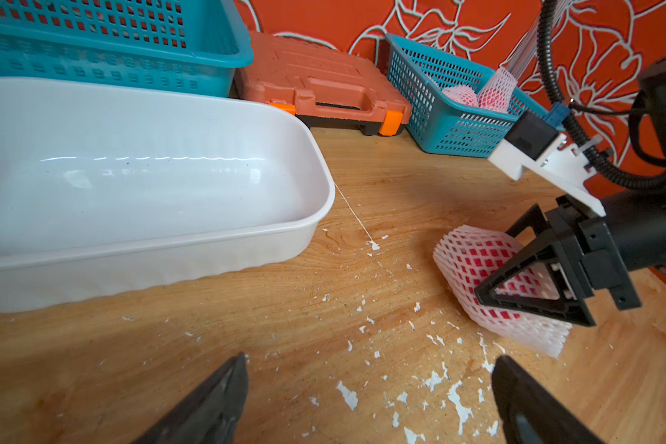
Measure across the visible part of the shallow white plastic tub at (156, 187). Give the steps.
Real span ≈ 16.1 cm
Edge pixels: (166, 92), (166, 283)
Span in pixels = 283 − 92 = 191 px
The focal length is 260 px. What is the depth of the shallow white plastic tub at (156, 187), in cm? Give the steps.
Depth = focal length × real span ÷ span in pixels = 260 × 16.1 ÷ 191 = 21.9 cm
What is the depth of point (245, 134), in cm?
28.1
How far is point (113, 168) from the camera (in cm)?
23.5
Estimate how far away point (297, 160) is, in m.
0.28
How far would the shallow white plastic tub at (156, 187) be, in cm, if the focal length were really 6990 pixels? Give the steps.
Depth = focal length × real span ÷ span in pixels = 6990 × 16.1 ÷ 191 = 589.2 cm
